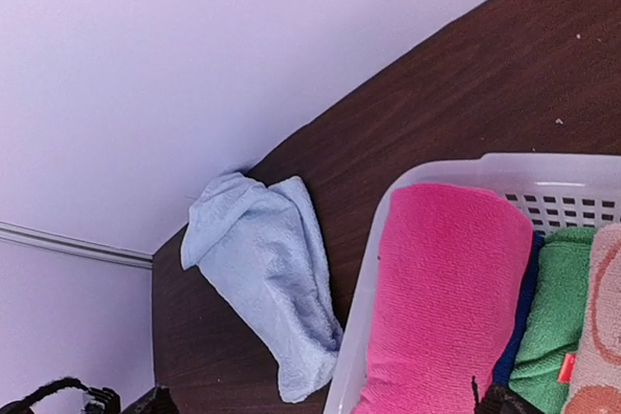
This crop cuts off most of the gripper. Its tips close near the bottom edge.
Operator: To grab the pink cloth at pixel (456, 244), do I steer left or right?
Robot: right
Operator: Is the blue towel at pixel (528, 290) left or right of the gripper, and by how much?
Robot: right 10.6 cm
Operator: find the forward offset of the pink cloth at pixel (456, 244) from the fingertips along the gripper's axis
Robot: ~6.2 cm
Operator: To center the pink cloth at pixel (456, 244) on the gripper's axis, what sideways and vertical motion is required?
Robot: right 5.3 cm, up 2.2 cm
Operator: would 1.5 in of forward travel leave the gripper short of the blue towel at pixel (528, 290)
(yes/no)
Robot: yes
